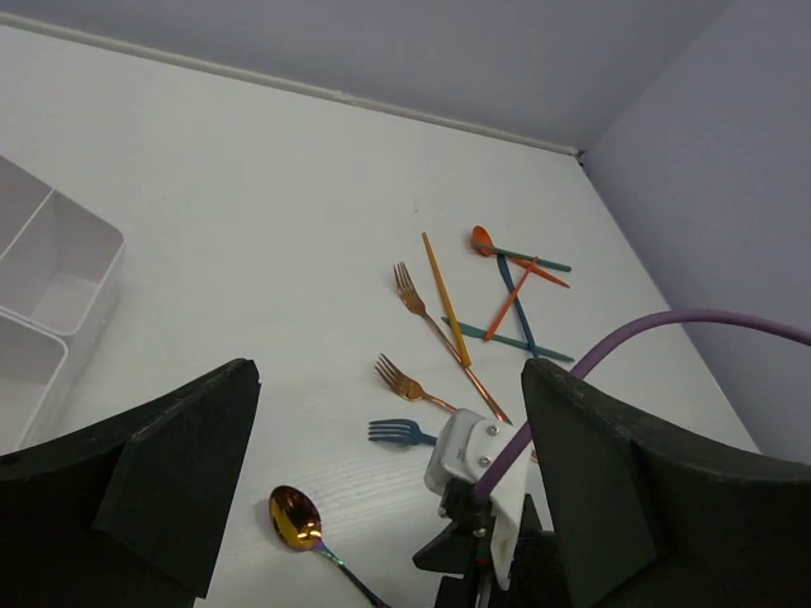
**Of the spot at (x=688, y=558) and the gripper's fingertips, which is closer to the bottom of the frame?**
The spot at (x=688, y=558).

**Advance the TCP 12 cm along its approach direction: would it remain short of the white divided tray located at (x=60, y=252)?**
Yes.

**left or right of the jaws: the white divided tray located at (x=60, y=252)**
Left.

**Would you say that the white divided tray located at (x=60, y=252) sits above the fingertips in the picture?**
Yes.

